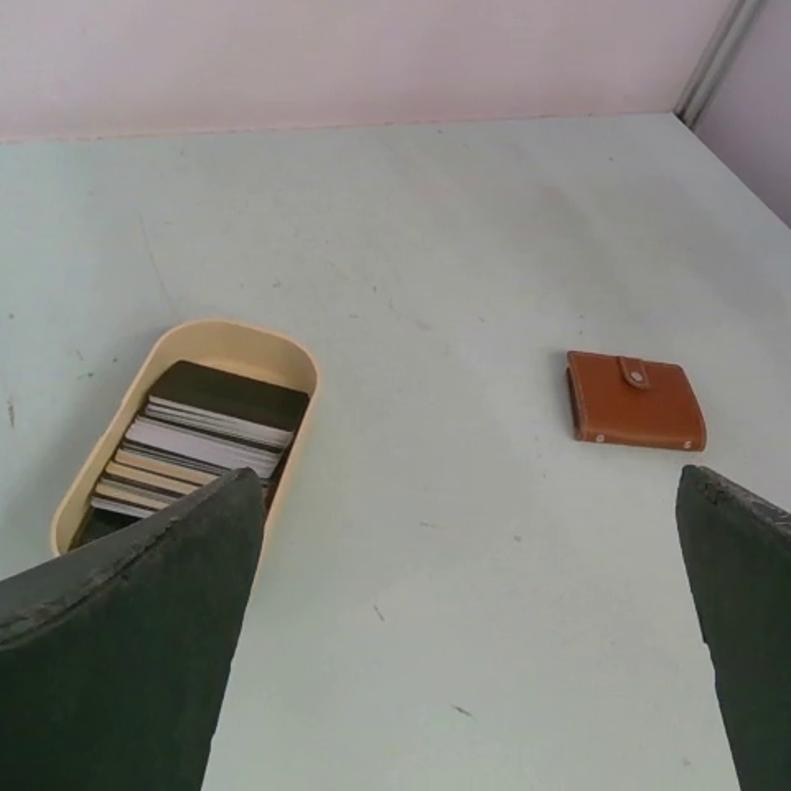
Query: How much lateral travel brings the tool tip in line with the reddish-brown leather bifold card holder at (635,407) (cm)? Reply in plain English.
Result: Maybe 12.2 centimetres to the right.
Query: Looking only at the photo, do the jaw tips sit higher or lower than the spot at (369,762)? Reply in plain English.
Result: In the photo, the jaw tips appear higher than the spot at (369,762).
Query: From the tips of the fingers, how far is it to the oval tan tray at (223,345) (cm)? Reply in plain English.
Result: Close to 35.5 centimetres.
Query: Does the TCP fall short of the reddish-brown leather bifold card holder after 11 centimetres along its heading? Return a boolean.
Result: true
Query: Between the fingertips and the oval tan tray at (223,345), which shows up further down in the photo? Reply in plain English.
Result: The fingertips are further down in the photo.
